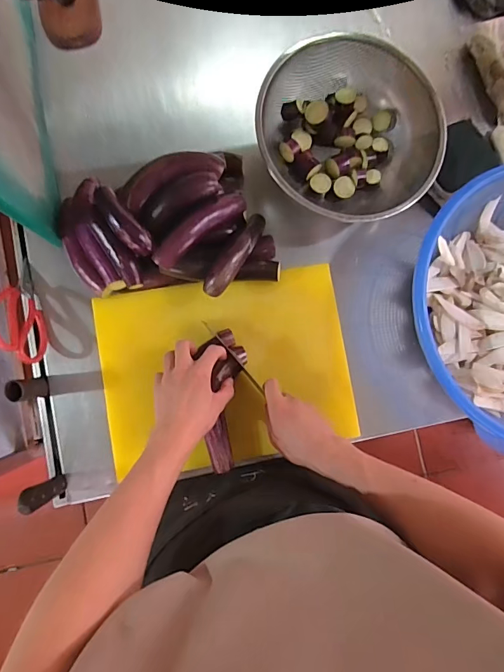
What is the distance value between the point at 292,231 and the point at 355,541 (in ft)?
1.938

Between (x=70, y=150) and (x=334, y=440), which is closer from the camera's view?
(x=334, y=440)

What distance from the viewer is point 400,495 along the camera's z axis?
456 mm

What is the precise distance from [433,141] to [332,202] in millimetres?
184

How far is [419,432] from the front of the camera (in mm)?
1528

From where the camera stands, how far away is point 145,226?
0.607 m

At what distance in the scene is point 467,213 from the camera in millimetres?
685

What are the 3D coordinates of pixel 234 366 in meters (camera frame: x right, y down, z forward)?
(-0.028, 0.049, 0.643)

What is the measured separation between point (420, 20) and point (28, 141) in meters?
0.762

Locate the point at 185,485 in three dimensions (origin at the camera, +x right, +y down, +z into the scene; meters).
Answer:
(-0.116, 0.262, 0.712)

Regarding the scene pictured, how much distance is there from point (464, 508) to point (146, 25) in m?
0.868

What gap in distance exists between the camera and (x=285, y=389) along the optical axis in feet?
2.254

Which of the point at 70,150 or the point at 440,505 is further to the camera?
the point at 70,150

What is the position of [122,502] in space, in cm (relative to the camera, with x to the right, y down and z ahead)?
(-13.7, 17.5, 42.9)

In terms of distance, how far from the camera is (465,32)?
74.3 centimetres

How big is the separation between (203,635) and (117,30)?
2.831ft

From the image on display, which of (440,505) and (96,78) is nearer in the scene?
(440,505)

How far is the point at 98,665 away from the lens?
29.1 cm

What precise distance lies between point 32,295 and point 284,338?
42.3 centimetres

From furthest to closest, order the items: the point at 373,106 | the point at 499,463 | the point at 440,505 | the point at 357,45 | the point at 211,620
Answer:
the point at 499,463, the point at 373,106, the point at 357,45, the point at 440,505, the point at 211,620

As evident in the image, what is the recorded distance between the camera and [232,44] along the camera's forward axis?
2.401ft

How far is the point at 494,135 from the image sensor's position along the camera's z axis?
752 mm

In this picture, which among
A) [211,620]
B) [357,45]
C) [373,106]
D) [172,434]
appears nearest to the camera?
[211,620]
